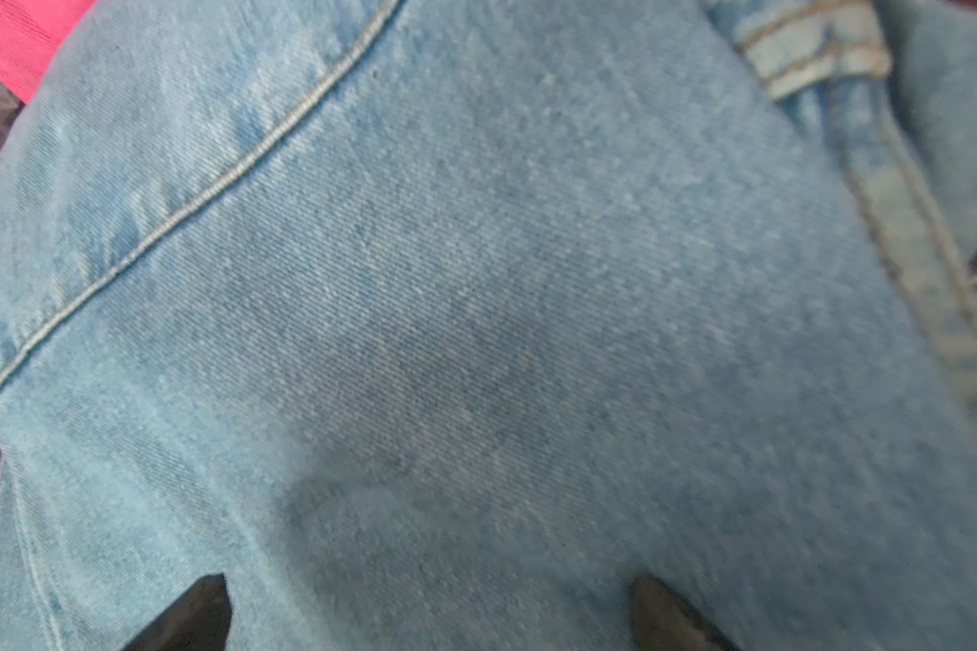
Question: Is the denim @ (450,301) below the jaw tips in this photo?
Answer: no

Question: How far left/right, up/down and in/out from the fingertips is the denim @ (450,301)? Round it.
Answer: 0 cm to the right, then 5 cm up, then 3 cm forward

